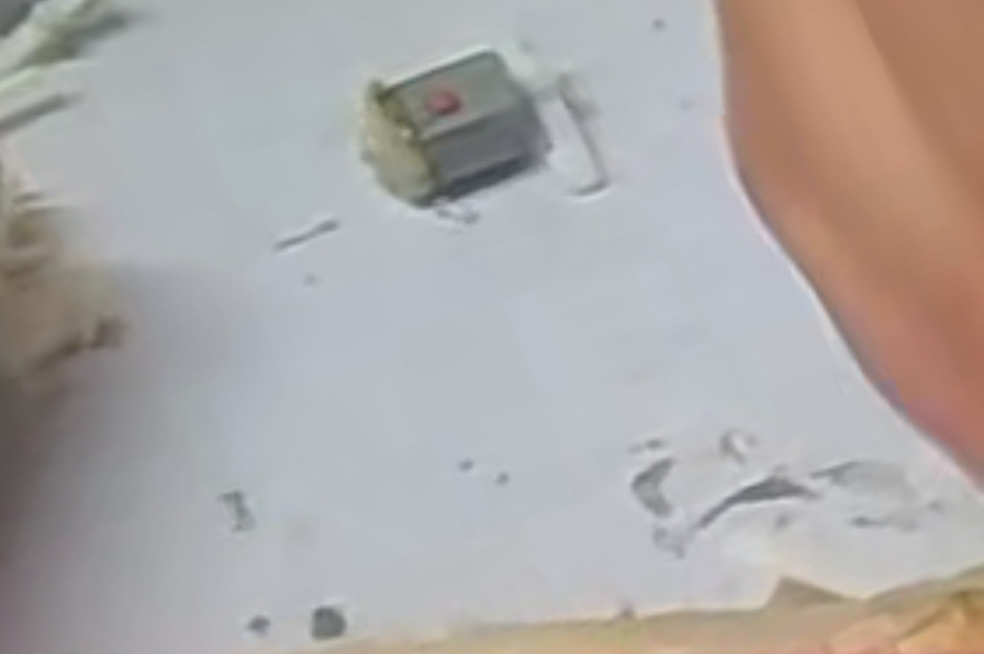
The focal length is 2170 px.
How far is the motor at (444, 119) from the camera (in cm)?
37.6
